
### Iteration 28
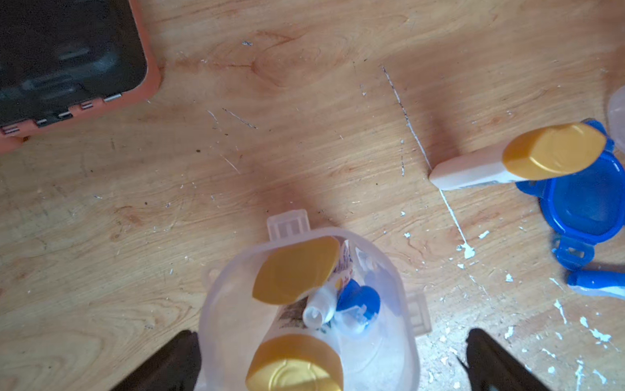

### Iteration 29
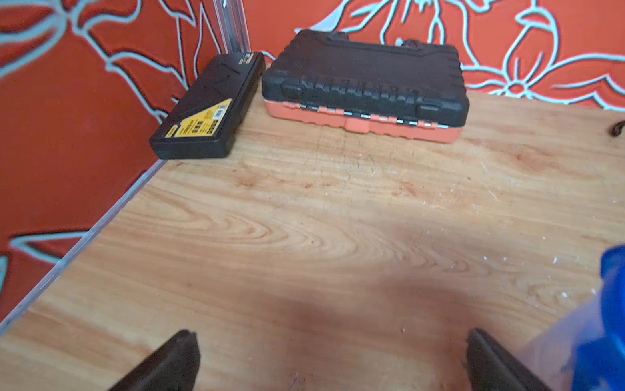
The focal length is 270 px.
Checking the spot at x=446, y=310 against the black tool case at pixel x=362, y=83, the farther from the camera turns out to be the black tool case at pixel x=362, y=83.
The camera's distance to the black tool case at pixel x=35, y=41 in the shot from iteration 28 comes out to 18.7 centimeters.
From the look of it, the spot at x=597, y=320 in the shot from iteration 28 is 23.1 centimeters from the camera.
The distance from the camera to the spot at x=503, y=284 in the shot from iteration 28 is 23.3 centimeters.
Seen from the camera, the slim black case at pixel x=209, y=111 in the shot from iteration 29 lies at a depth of 36.1 centimeters.
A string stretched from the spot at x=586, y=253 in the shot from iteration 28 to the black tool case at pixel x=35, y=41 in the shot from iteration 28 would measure 45.3 centimeters.
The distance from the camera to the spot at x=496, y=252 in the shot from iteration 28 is 23.4 centimeters.
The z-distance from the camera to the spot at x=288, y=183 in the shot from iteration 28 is 23.8 centimeters.
